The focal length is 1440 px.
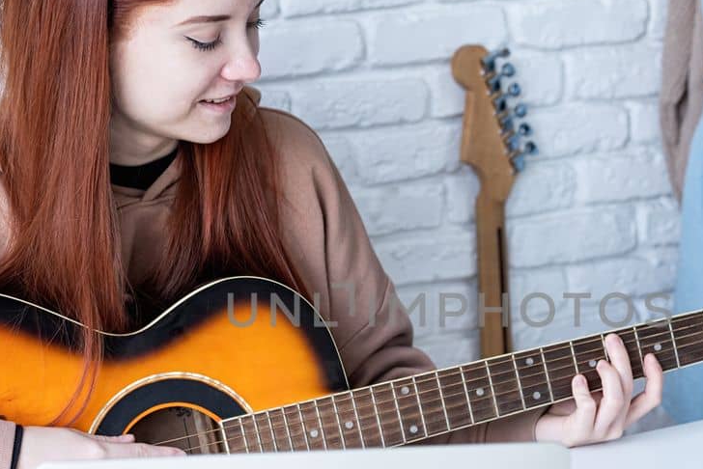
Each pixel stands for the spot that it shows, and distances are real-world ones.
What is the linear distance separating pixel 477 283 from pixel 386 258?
16cm

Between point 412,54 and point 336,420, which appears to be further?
point 412,54

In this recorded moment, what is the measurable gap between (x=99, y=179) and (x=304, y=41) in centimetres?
59

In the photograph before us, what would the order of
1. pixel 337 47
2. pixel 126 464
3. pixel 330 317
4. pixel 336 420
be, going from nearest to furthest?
pixel 126 464, pixel 336 420, pixel 330 317, pixel 337 47

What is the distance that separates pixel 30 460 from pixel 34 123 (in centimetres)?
38

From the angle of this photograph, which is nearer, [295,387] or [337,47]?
[295,387]

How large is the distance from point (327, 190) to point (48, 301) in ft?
1.31

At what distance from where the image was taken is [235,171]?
5.50 ft

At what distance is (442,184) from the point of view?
2215mm

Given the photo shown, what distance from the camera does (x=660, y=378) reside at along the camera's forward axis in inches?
58.4

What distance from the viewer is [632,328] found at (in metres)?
1.49

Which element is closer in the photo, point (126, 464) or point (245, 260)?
point (126, 464)

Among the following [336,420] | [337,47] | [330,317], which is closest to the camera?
[336,420]

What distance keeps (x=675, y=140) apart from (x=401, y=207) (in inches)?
19.3

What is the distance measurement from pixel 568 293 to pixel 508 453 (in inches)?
61.1

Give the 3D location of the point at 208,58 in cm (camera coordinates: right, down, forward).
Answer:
(-15, -19, 157)

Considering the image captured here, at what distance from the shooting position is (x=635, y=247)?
7.82 feet

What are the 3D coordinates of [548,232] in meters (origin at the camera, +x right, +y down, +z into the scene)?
(0.32, 0.00, 2.30)

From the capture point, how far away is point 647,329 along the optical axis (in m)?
1.48

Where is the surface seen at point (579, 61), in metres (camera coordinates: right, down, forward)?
(0.36, -0.27, 2.27)

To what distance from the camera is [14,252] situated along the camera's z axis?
1538 millimetres

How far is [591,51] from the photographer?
7.48 feet

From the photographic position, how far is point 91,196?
61.2 inches
